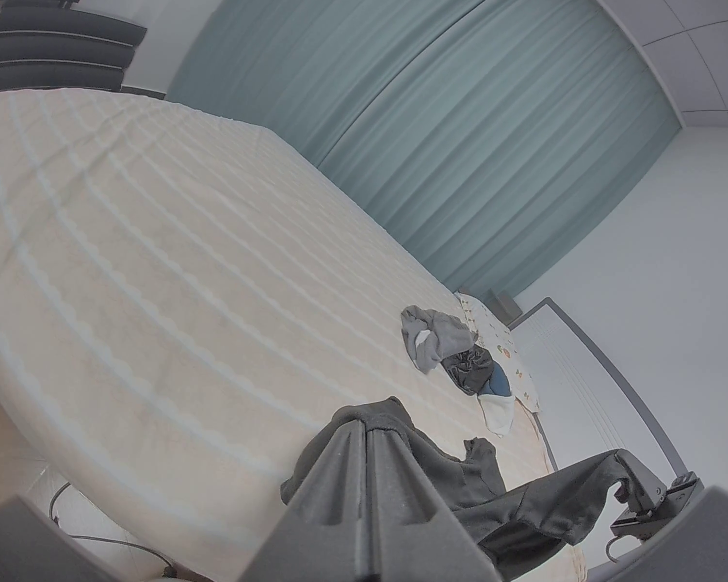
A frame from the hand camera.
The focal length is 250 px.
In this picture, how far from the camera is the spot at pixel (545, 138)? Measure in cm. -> 126.0 cm
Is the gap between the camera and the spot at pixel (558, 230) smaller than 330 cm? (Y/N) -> Y
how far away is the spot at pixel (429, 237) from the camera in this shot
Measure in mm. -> 1660 mm
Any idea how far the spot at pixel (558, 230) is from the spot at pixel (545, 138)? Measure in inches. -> 25.2 in
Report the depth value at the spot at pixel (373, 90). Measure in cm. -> 132.6 cm
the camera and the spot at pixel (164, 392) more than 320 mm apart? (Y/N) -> N
